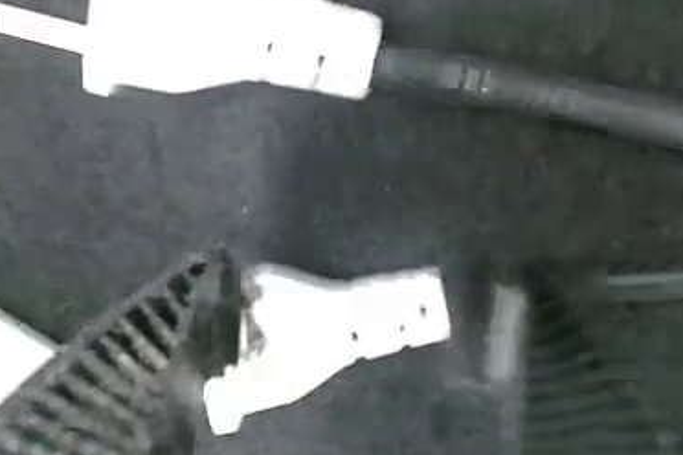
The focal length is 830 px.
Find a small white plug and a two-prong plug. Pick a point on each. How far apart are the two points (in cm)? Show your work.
Small white plug: at (335, 329), depth: about 13.5 cm
Two-prong plug: at (186, 26), depth: about 12.3 cm
Offset in the image plane: about 5.2 cm
Depth offset = 13.5 - 12.3 = 1.2 cm
Distance = sqrt(offset in the image plane^2 + depth offset^2) = sqrt(5.2^2 + 1.2^2) = 5.3 cm
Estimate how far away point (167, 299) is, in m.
0.113
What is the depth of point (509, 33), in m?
0.118
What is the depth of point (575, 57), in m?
0.117
